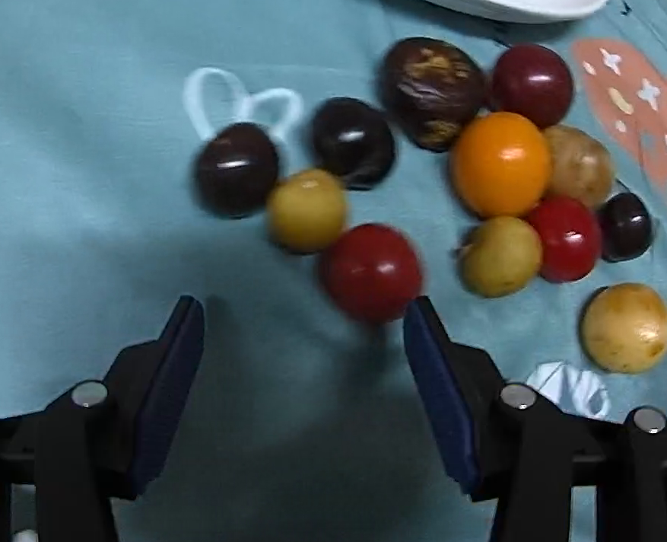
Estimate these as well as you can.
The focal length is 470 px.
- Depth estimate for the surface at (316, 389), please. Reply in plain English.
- From the viewpoint of this photo, the surface at (316, 389) is 14.0 cm away.
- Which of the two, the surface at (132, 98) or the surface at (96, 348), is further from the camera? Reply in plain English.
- When the surface at (132, 98) and the surface at (96, 348) are compared by camera distance, the farther is the surface at (132, 98).
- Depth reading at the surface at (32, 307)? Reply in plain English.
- The camera is separated from the surface at (32, 307) by 12.2 cm.
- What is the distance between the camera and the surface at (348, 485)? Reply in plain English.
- The surface at (348, 485) has a depth from the camera of 13.4 cm.
